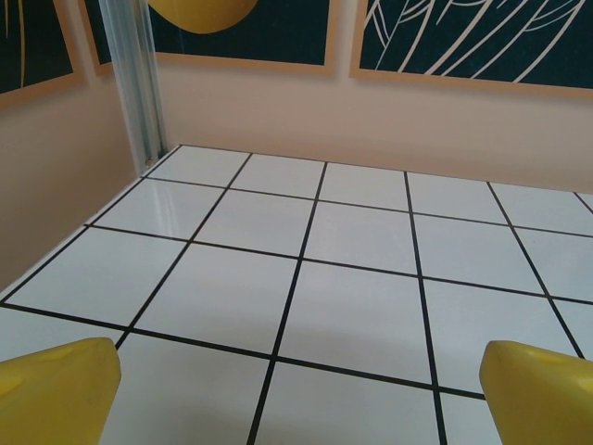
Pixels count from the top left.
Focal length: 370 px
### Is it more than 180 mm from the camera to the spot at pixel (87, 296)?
yes

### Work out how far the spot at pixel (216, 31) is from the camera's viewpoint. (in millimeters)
about 438 mm

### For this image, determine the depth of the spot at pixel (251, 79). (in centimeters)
about 46.0 cm

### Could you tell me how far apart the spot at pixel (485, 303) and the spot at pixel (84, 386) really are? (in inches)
about 10.9 in

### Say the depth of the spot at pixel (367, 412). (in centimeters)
about 20.4 cm

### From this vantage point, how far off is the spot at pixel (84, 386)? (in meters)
about 0.081 m

